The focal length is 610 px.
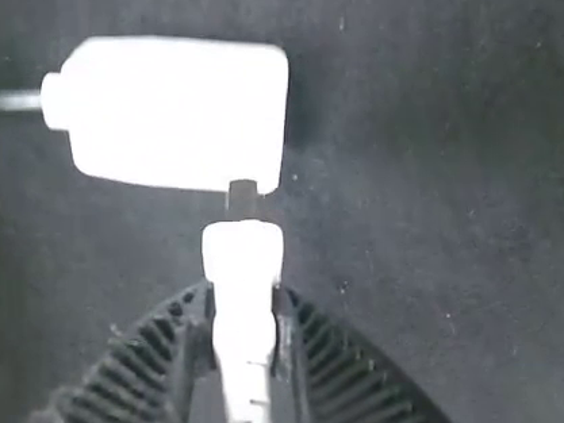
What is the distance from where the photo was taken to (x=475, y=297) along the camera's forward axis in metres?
0.184

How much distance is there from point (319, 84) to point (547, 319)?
10.3cm

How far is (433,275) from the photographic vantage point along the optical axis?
180mm

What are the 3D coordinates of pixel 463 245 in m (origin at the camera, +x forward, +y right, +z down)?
(0.174, 0.051, 0.010)

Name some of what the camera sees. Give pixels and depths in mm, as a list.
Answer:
- white plug [244, 264]: 122 mm
- white outlet block [172, 110]: 138 mm

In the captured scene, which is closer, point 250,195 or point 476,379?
point 250,195

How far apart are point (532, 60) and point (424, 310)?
79 mm

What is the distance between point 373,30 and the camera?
14.4 centimetres

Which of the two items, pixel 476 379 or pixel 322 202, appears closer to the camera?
pixel 322 202

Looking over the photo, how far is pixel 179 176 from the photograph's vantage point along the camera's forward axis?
145 millimetres

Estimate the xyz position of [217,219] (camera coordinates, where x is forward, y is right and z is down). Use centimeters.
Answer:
(17.2, -1.8, 0.2)

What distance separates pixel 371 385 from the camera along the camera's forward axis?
99mm

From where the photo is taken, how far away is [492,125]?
155 mm

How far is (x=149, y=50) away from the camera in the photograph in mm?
142

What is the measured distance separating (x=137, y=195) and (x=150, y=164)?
2.8 cm

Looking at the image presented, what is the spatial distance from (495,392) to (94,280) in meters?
0.135

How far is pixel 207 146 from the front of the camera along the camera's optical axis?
141 mm

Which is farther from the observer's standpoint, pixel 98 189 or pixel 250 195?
pixel 98 189
